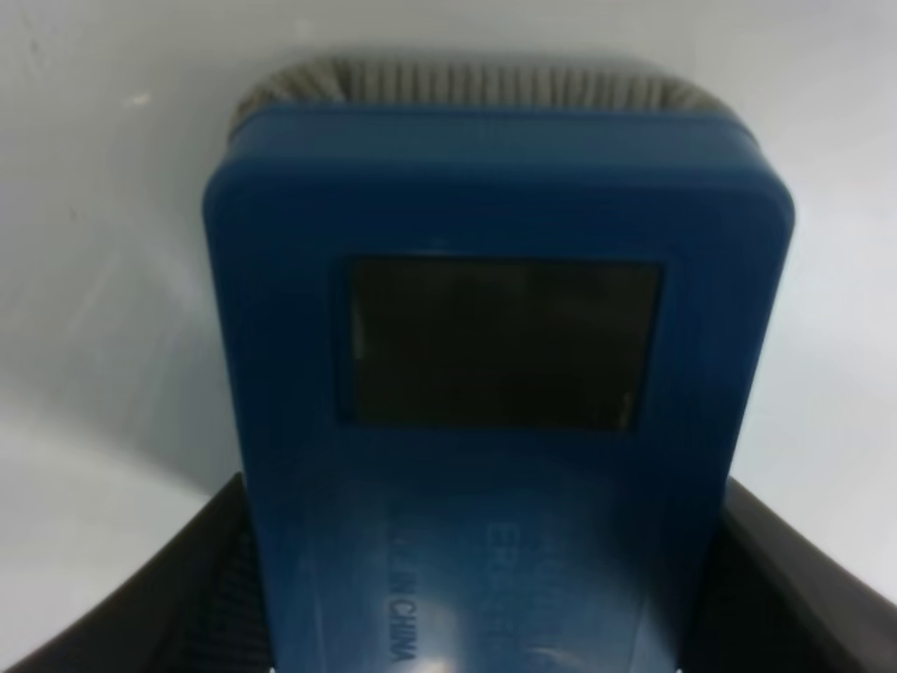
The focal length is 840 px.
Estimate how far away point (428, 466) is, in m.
0.092
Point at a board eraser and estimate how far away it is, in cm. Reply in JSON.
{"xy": [499, 419], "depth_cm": 9.0}
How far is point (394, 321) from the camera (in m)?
0.084
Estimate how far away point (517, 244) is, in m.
0.080
